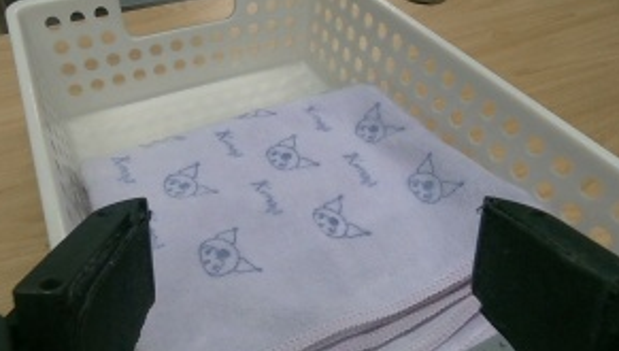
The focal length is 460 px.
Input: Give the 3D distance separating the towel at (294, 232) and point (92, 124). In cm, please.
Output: 18 cm
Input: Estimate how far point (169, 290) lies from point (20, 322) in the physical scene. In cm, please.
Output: 13 cm
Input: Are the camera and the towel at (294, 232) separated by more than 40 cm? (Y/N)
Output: N
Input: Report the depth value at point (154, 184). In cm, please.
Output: 24 cm
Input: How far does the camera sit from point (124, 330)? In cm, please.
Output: 8 cm
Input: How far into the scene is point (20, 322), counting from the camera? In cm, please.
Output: 6 cm
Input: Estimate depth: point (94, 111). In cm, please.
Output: 32 cm
